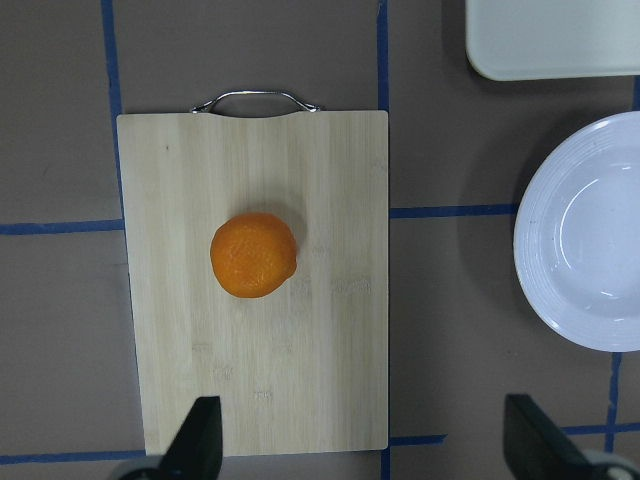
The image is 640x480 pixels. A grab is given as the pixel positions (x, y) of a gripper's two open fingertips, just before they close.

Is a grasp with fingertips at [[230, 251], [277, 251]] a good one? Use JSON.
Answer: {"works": false, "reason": "too_narrow"}

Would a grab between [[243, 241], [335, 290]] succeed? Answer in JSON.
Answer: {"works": false, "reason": "finger_hits_object"}

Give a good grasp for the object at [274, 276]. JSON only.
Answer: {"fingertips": [[207, 228], [301, 277]]}

